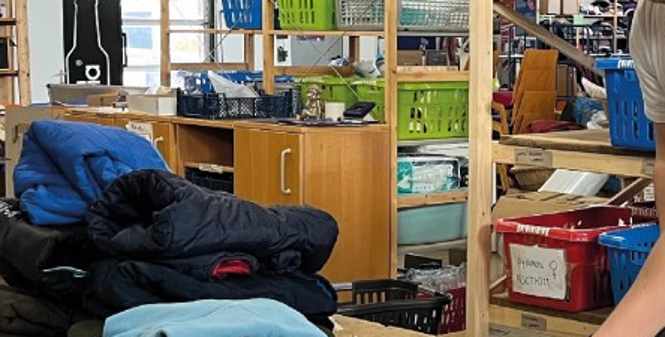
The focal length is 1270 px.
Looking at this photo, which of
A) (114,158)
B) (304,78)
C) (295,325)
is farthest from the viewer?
(304,78)

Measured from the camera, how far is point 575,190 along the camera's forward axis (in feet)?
22.4

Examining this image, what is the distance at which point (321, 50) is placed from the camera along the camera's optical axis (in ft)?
44.7

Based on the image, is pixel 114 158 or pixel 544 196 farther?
pixel 544 196

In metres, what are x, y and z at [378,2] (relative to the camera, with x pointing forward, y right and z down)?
(6.45, 0.23, -0.85)

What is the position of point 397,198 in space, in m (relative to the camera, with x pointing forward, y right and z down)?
(6.06, 0.31, 0.14)

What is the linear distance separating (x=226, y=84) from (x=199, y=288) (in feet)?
17.1

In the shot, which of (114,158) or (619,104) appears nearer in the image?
(114,158)

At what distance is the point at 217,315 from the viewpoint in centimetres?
171

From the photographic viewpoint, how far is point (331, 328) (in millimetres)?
2120

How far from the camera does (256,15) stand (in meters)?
7.24

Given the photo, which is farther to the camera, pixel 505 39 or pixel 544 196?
pixel 505 39

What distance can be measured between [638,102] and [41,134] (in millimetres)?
1775

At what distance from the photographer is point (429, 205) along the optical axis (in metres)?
6.20

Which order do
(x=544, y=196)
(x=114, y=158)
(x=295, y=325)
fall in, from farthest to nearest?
1. (x=544, y=196)
2. (x=114, y=158)
3. (x=295, y=325)

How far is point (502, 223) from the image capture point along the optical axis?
3704mm

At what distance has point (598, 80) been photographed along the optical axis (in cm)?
954

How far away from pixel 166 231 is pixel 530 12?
29.7ft

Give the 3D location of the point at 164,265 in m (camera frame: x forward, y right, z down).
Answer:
(1.90, -0.25, 0.14)

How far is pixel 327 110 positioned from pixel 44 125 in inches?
160

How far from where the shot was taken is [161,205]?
1936mm

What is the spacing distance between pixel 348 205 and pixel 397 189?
265 mm

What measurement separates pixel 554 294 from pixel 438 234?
2.66 metres
